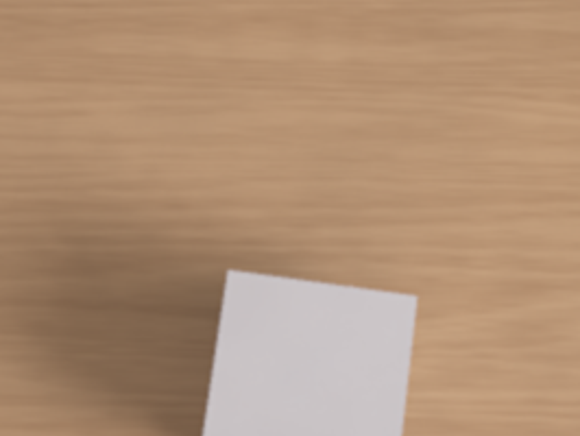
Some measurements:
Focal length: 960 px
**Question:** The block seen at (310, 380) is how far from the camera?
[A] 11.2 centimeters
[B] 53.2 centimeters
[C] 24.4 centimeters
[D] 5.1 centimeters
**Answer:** [C]

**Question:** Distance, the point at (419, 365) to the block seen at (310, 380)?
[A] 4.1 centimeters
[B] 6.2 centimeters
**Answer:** [B]

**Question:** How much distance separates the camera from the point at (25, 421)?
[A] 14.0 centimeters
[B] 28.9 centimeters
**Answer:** [B]

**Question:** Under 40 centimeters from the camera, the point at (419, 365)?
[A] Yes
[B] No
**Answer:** [A]

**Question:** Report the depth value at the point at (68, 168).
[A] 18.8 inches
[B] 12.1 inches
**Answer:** [B]

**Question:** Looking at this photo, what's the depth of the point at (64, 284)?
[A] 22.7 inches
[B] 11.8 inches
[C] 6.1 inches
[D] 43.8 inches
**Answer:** [B]

